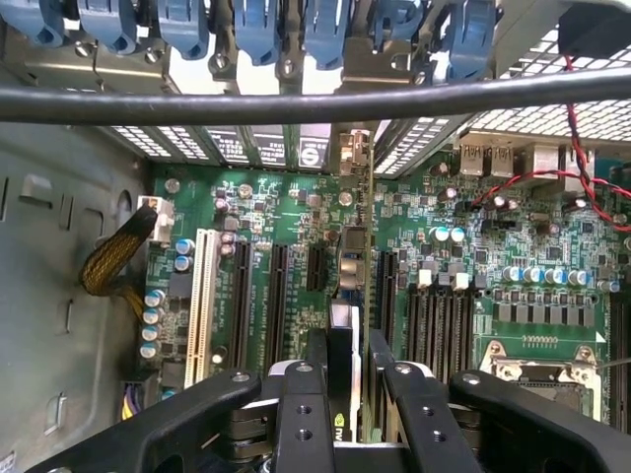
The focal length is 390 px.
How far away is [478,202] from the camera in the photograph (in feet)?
0.71

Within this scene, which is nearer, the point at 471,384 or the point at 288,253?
the point at 471,384

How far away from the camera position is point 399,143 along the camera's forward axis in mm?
162

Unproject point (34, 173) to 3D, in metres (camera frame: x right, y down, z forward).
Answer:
(-0.097, -0.023, 0.132)

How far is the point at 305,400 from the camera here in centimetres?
9.3

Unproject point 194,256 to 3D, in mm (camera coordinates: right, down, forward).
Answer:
(-67, 9, 217)

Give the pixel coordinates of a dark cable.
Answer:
[296,100]

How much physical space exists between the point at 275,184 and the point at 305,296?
67mm

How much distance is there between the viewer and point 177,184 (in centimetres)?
22.3

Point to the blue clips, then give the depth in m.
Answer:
(256,31), 0.105 m

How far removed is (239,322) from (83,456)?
0.14 m

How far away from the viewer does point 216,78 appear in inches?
4.65

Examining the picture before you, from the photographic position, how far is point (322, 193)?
0.23 metres

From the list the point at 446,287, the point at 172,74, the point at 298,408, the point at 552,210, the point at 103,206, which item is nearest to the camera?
the point at 298,408

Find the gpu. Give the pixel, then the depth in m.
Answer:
[353,260], 0.157 m

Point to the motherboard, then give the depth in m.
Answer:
[492, 245], 0.230 m

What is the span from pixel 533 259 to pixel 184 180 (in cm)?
21.2

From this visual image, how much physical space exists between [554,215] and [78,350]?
0.27 metres

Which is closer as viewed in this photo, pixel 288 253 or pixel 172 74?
pixel 172 74

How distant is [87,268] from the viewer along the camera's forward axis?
0.15 meters

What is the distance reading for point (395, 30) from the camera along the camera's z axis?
0.11 m
